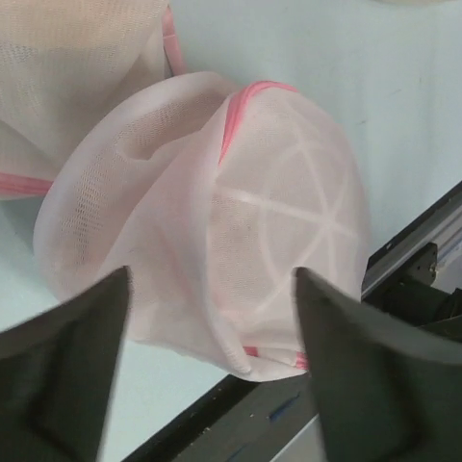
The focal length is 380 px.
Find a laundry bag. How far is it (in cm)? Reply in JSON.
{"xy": [210, 187], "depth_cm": 15.7}
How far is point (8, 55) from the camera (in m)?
0.15
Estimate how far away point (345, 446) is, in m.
0.09
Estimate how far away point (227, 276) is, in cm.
17.5
